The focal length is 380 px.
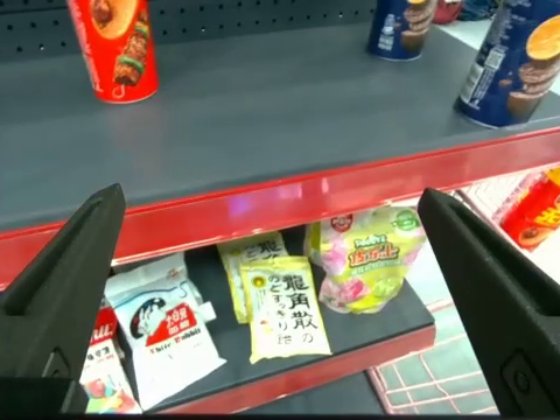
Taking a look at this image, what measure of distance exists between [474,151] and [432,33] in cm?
26.9

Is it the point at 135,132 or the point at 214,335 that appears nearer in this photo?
the point at 135,132

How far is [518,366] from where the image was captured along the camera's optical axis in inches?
3.40

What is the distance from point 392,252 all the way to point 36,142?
51.5 cm

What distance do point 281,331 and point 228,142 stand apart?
39.9 cm

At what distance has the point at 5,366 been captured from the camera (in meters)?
0.06

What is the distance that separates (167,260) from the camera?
0.66 metres

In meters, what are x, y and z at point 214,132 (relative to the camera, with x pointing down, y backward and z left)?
(-0.069, -0.341, 0.060)

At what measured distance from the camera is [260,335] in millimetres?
621

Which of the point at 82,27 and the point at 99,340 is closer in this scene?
the point at 82,27

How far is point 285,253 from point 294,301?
0.356 feet

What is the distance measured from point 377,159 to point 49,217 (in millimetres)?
257

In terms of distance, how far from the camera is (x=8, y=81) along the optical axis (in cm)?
40.3

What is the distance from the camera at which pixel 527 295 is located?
0.09 metres

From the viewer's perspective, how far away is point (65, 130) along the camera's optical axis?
13.20 inches

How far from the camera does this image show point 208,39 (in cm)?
50.6

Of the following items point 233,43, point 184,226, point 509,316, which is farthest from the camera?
point 233,43

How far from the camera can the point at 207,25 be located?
0.49 metres

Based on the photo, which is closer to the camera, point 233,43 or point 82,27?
point 82,27

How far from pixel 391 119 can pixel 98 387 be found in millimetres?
537

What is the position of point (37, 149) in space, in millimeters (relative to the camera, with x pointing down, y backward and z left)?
(-52, -311, 208)

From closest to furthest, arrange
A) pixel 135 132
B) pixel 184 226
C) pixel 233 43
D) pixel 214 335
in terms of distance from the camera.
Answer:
1. pixel 184 226
2. pixel 135 132
3. pixel 233 43
4. pixel 214 335

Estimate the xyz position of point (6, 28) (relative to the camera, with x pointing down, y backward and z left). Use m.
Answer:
(-0.209, -0.413, 0.313)
